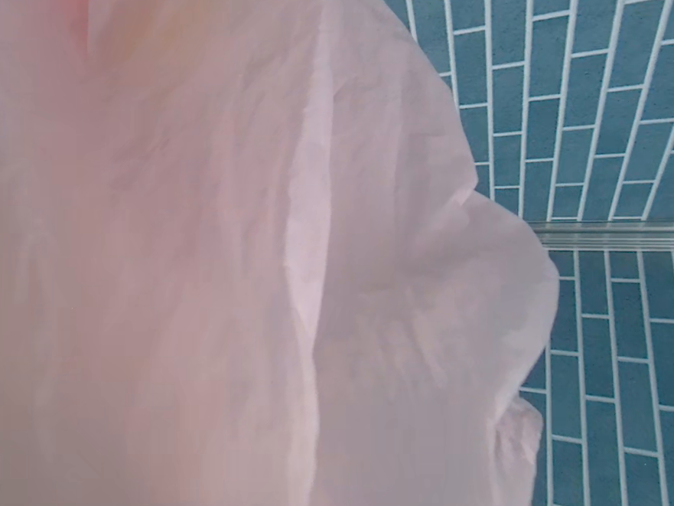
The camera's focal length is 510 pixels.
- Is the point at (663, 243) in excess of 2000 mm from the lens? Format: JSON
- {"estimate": false}
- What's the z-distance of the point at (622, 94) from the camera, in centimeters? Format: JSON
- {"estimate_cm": 79.6}
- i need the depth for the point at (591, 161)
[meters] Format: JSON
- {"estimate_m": 0.915}
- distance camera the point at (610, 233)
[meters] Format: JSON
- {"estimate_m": 1.035}
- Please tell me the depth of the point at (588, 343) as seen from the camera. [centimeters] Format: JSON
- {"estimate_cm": 97.3}
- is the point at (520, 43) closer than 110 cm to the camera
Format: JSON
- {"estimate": true}
